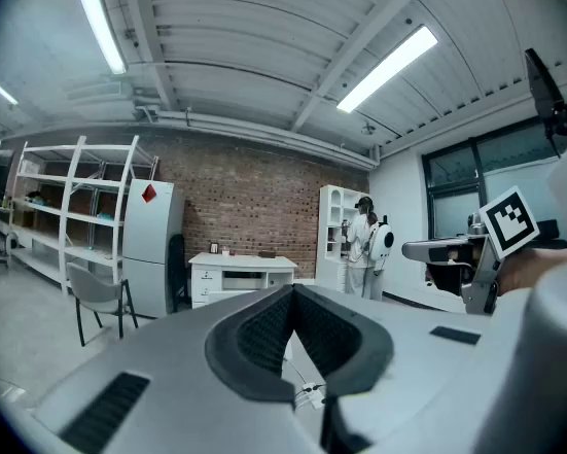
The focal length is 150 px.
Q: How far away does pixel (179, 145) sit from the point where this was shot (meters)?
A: around 1.858 meters
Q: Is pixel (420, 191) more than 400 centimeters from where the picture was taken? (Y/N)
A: N
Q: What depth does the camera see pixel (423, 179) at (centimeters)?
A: around 193.1 centimeters
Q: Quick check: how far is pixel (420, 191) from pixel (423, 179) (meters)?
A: around 0.288 meters
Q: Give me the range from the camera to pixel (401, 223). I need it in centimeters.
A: around 222.0 centimeters
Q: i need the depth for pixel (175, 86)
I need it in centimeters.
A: around 133.1 centimeters
